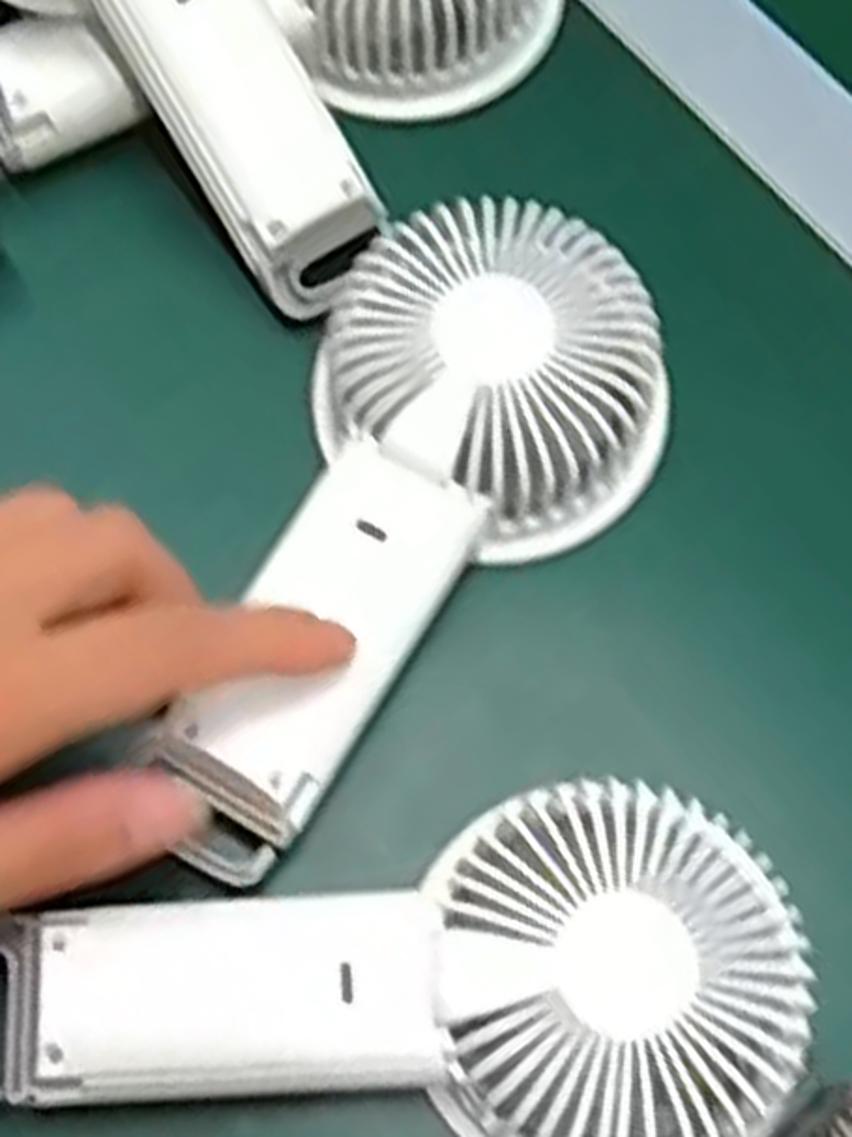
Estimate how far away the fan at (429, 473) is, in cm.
36.0
